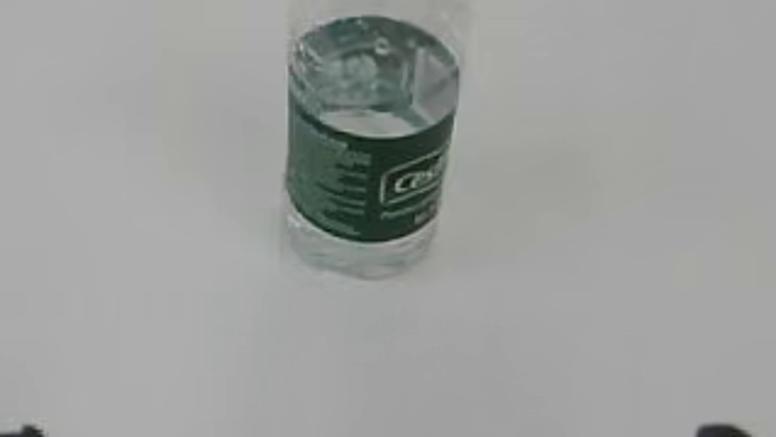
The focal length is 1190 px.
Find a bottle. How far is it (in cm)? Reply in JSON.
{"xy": [379, 15], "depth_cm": 36.3}
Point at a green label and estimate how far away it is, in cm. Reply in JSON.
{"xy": [369, 189], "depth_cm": 40.3}
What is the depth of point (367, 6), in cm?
36.2
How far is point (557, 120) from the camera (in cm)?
50.5
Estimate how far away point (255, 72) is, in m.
0.512
